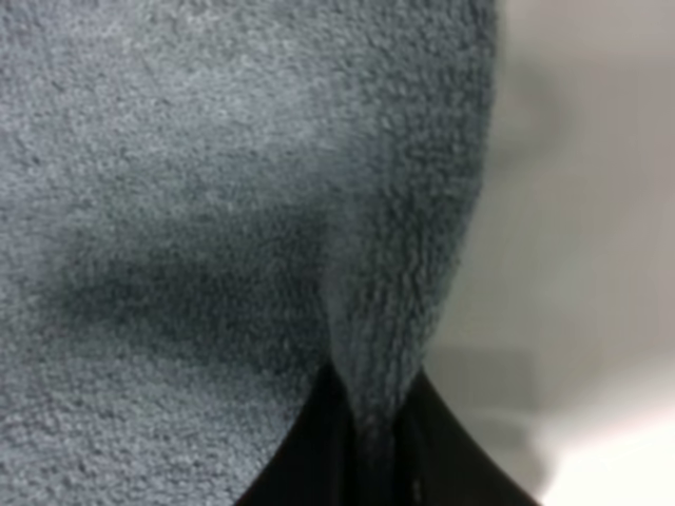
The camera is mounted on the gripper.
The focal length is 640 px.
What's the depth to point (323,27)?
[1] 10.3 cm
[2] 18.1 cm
[1]
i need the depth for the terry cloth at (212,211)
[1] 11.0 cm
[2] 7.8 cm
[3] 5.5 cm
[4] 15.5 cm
[1]
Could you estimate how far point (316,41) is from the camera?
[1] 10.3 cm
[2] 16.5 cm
[1]
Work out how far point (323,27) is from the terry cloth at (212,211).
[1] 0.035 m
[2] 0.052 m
[1]
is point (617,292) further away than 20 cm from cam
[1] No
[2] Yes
[1]
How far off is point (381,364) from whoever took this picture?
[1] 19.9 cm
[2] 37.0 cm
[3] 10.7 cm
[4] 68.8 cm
[3]
